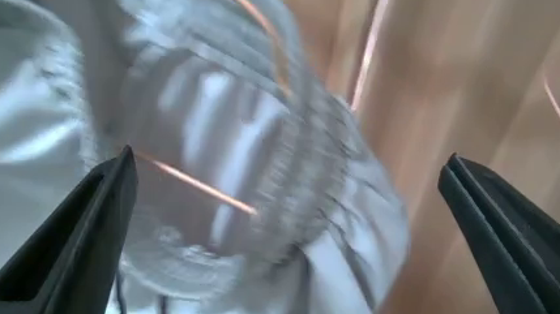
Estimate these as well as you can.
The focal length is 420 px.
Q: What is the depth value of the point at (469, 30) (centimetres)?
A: roughly 65.8 cm
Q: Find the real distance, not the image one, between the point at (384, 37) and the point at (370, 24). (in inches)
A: roughly 1.3 in
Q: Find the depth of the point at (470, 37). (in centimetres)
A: roughly 66.2 cm
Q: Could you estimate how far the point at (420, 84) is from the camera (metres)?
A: roughly 0.741 m
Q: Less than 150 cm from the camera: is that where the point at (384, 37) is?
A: yes
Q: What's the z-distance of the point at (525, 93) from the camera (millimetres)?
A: roughly 656 mm
